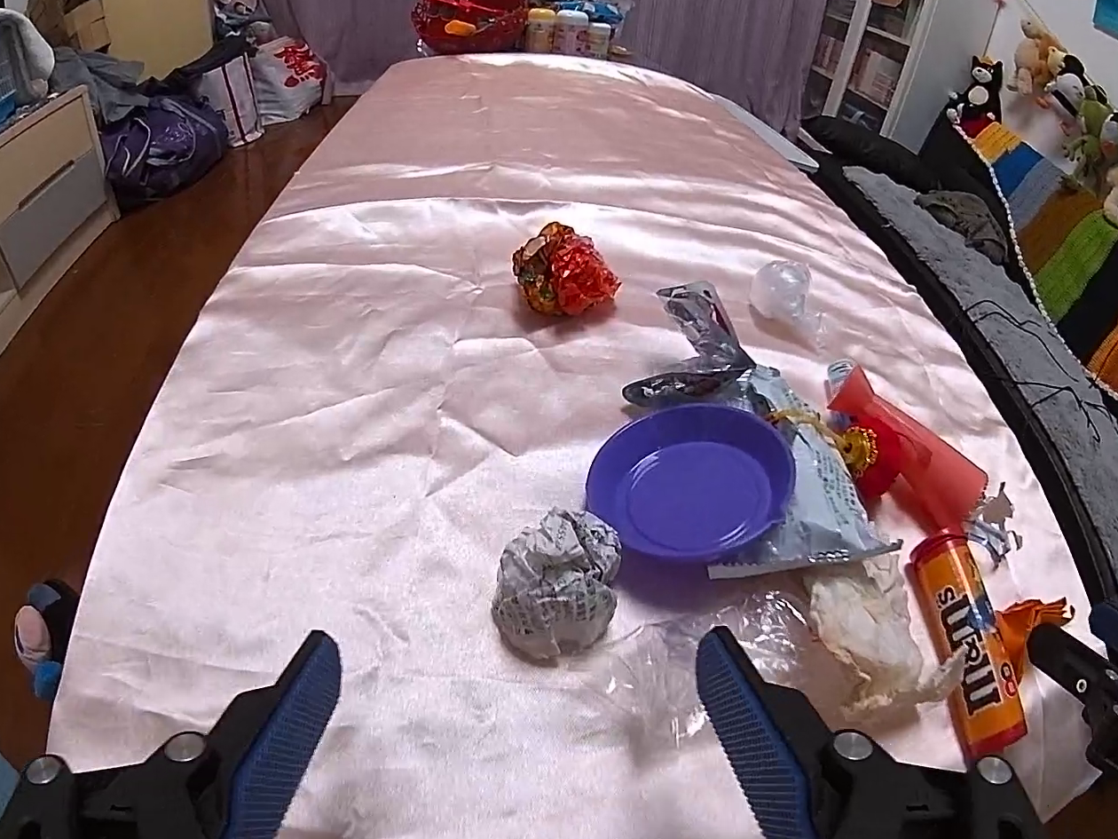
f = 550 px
To be horizontally centred in the photo, the white crumpled tissue would need to move left.
With the red foil ball @ (566, 270) as reference, camera depth of the crumpled grey paper ball @ (557, 583): closer.
Moving the red foil ball @ (566, 270) over to the white crumpled tissue requires a horizontal shift in the frame to the right.
Carrying the purple plate @ (690, 483) to the white crumpled tissue means a horizontal move to the right in the frame.
Relative to the white crumpled tissue, the red foil ball @ (566, 270) in camera depth is farther.
